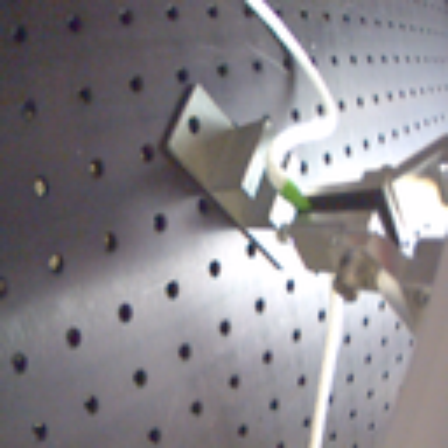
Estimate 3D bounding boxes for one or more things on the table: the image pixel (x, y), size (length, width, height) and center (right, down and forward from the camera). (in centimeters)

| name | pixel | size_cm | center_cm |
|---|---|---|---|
| metal bracket | [225, 159] | [8.5, 3.0, 2.9] | [1.5, -1.5, 18.2] |

